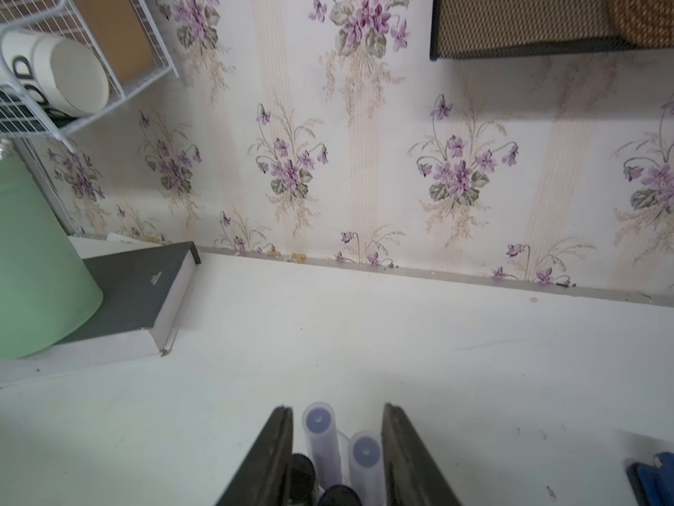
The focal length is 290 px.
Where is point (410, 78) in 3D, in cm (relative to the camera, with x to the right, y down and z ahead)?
(8.5, -18.9, 34.4)

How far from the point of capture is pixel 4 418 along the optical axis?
0.274m

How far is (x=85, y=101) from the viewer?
0.950 feet

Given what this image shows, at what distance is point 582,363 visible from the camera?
28.3 centimetres

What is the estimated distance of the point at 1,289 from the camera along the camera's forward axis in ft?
0.820

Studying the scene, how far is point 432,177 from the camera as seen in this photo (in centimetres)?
38.8

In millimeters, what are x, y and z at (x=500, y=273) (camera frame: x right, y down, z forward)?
(230, 27, 420)

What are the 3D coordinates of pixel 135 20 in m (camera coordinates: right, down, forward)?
(-0.232, -0.249, 0.335)

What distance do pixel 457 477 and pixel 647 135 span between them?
37.0 cm

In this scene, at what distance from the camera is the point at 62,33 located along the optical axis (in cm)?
28.5

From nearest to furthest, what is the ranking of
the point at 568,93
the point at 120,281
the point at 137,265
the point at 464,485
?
the point at 464,485 → the point at 568,93 → the point at 120,281 → the point at 137,265

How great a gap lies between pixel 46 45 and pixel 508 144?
473 mm

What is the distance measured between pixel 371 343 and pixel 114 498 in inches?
9.53

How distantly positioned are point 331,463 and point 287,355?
0.554ft

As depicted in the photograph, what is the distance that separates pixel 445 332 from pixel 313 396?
0.509ft

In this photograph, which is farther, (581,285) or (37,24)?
(581,285)

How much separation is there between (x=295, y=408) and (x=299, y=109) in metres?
0.334

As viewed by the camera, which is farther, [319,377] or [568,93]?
[568,93]

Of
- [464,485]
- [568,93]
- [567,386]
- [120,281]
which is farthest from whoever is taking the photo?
[120,281]

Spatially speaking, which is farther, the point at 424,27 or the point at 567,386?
the point at 424,27

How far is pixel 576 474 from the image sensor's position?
0.700ft

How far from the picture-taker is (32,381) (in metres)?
0.305

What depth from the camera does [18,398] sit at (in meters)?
0.289
